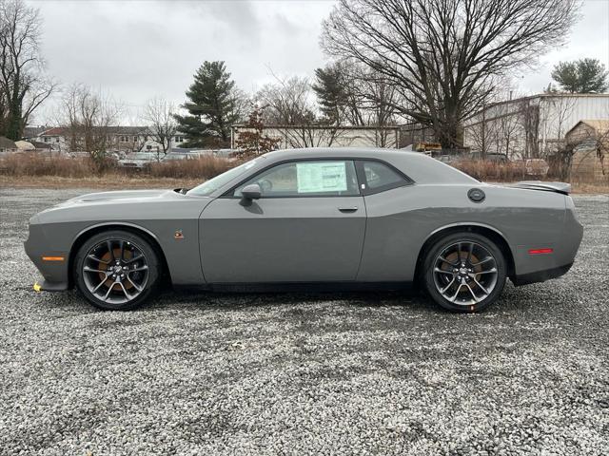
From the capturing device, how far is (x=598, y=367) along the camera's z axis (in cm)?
267

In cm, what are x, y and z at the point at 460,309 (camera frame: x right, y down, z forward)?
(127, 67, 359)

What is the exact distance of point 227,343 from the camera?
3000mm

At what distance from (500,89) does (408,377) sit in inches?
1107

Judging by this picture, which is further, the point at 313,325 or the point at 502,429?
the point at 313,325

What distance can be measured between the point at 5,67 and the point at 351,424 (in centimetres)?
6091

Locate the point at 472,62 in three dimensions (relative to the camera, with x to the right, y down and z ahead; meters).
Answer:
(11.81, -11.68, 30.88)

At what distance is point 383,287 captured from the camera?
3.67 metres

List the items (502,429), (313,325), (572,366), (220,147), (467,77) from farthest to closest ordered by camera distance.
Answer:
(220,147), (467,77), (313,325), (572,366), (502,429)

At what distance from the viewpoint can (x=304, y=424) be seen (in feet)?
6.86

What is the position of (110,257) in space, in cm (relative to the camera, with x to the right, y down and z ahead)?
(-159, 25, 360)

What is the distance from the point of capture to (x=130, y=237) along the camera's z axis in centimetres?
356

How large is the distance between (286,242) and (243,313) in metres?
0.69

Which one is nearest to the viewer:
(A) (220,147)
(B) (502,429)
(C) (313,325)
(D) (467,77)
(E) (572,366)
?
(B) (502,429)

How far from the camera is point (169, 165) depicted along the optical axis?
2011 centimetres

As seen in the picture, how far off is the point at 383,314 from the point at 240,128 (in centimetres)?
1953

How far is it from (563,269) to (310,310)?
213 cm

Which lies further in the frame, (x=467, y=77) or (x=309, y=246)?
(x=467, y=77)

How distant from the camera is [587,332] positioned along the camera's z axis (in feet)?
10.6

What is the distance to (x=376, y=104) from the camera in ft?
99.9

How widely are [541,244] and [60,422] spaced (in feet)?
11.5

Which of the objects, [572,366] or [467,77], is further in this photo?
[467,77]

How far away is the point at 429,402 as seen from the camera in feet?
7.49
